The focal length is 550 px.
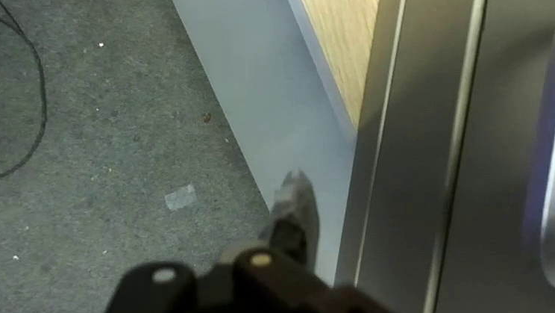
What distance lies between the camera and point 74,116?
1.210 m

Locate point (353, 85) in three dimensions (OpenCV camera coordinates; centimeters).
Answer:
(5.5, -5.1, 38.8)

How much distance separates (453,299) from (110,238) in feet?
3.621

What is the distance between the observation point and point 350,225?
385mm

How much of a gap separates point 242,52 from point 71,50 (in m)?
0.639

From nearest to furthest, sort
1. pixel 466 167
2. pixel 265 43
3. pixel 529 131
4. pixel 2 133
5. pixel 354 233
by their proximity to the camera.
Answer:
pixel 529 131 → pixel 466 167 → pixel 354 233 → pixel 265 43 → pixel 2 133

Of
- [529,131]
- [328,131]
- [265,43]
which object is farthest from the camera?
[265,43]

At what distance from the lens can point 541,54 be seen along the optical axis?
0.216m

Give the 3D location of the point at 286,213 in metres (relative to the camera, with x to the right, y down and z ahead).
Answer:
(0.002, 0.014, 0.140)

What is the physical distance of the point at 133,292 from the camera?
0.106 metres

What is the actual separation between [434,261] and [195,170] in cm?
105.4

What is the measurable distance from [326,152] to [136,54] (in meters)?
0.829

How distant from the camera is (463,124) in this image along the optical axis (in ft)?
0.884

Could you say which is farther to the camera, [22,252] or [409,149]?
[22,252]

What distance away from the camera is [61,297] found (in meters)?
1.240

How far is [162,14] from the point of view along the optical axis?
1234 millimetres

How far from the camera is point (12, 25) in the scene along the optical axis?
1168mm

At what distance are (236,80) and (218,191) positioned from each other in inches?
19.87

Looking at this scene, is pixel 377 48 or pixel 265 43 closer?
pixel 377 48

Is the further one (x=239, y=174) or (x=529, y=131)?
(x=239, y=174)

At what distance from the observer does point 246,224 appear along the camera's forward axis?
1.338m

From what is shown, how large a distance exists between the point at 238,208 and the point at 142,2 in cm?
50.6

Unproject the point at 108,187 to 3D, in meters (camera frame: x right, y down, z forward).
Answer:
(-0.362, 0.067, 1.244)
